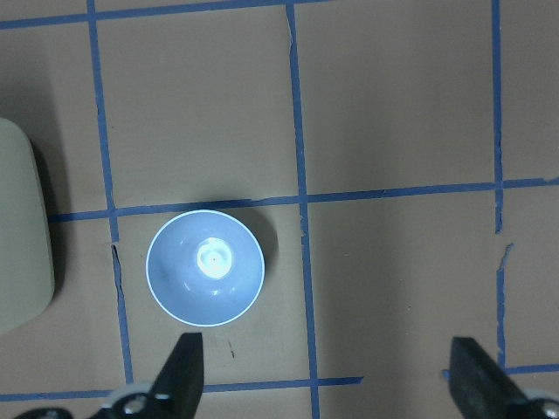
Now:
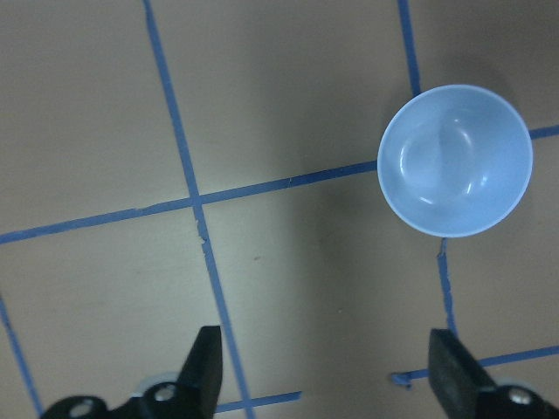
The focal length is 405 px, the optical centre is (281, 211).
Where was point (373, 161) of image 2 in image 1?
[456, 184]
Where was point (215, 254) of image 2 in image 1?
[310, 246]
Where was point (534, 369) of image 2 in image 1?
out of view
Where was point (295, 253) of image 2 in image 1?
[379, 255]
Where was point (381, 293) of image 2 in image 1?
[447, 299]
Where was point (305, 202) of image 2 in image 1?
[394, 212]
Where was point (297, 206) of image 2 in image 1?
[387, 215]
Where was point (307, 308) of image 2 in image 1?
[381, 303]
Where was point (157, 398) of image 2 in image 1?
on the gripper
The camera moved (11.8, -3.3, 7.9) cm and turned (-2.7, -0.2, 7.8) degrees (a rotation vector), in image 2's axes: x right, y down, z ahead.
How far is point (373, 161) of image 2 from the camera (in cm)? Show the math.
Same point in image 1: (456, 184)
Lens distortion: small
With the camera's turn undone = (456, 184) rotated by (2.7, 0.2, -7.8) degrees = (452, 141)
Parallax in x = 452 - 373 = 79 px
Pixels from centre = 452 - 281 = 171 px
Depth = (focal length · move right - pixels from centre · move ahead) / parallax = (405 · 11.8 - 171 · 7.9) / 79 = (4779 - 1350.9) / 79 = 3428.1 / 79 = 43.4 cm
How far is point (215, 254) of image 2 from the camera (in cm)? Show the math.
Same point in image 1: (310, 246)
Lens distortion: small
With the camera's turn undone = (310, 246) rotated by (2.7, 0.2, -7.8) degrees = (315, 223)
Parallax in x = 315 - 215 = 100 px
Pixels from centre = 315 - 281 = 34 px
Depth = (focal length · move right - pixels from centre · move ahead) / parallax = (405 · 11.8 - 34 · 7.9) / 100 = (4779 - 268.6) / 100 = 4510.4 / 100 = 45.1 cm
